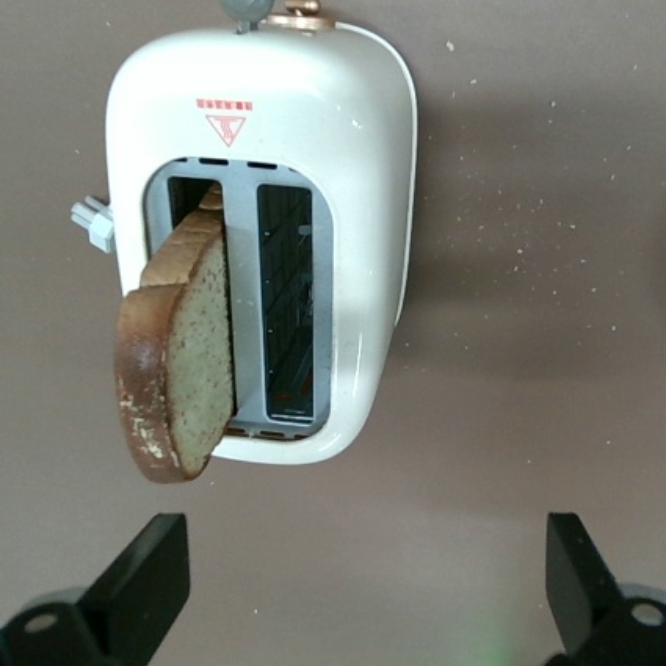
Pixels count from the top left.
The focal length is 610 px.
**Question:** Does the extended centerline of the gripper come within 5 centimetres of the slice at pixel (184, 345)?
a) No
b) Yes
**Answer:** a)

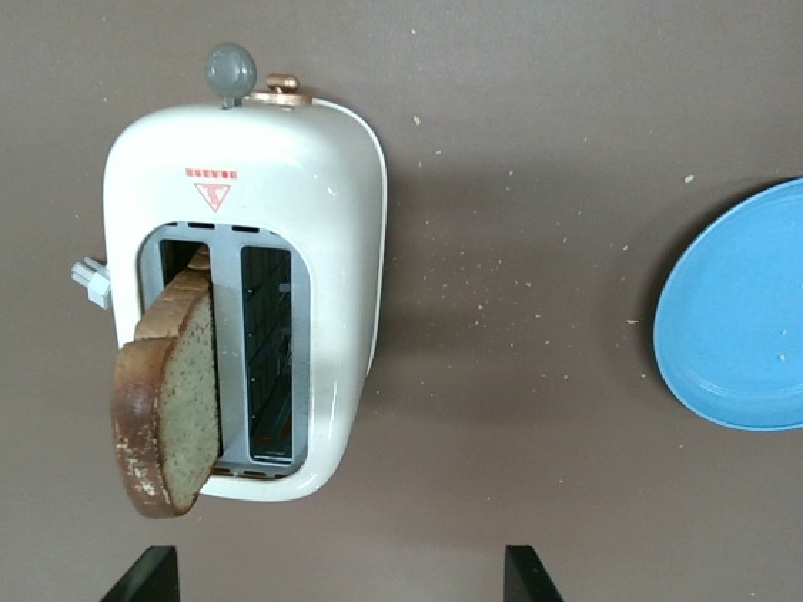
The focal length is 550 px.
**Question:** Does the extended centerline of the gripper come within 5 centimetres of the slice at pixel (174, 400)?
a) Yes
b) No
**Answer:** b)

